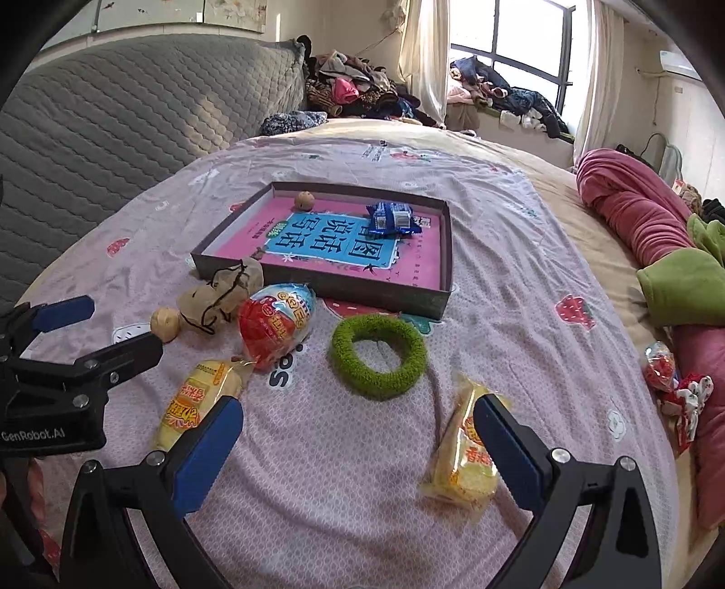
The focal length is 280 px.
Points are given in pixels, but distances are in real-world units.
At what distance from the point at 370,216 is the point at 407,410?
0.300 metres

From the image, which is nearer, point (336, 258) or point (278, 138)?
point (336, 258)

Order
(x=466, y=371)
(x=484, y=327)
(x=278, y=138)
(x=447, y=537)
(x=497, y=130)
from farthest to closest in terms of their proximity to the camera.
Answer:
(x=497, y=130) > (x=278, y=138) > (x=484, y=327) > (x=466, y=371) > (x=447, y=537)

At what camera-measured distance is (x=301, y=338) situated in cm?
22.4

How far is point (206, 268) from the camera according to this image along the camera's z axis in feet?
0.979

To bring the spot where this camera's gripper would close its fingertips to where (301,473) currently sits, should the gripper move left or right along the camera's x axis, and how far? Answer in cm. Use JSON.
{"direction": "left", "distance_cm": 3.9}

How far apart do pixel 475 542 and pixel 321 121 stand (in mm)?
1597

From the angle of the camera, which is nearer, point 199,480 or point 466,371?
point 199,480

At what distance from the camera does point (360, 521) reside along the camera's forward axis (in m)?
0.134

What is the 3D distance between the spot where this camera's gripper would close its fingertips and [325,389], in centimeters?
8.1

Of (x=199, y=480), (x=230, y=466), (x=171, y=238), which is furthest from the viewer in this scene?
(x=171, y=238)

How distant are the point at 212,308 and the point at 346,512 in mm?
176

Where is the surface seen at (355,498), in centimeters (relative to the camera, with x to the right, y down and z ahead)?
(-0.3, 11.2, 14.6)

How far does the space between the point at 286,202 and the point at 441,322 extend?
33.6 centimetres

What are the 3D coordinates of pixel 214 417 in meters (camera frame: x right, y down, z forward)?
(-0.055, 0.038, 0.089)

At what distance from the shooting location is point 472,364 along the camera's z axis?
0.225m

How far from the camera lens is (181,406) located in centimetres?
15.7

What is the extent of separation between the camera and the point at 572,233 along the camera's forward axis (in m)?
0.458

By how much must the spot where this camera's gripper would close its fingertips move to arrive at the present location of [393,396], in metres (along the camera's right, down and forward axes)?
(0.024, 0.022, 0.070)

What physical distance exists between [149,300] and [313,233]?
0.778ft

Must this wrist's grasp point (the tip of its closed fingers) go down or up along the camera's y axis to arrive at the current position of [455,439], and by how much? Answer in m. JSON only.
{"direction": "down", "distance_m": 0.040}

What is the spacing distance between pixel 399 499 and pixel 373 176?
1.785 feet

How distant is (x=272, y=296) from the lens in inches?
8.22

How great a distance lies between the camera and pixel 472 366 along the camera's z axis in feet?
0.729

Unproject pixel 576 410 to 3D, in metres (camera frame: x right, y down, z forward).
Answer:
(0.192, 0.083, 0.182)

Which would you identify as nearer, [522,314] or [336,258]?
[522,314]

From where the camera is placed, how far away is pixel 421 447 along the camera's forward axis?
172 millimetres
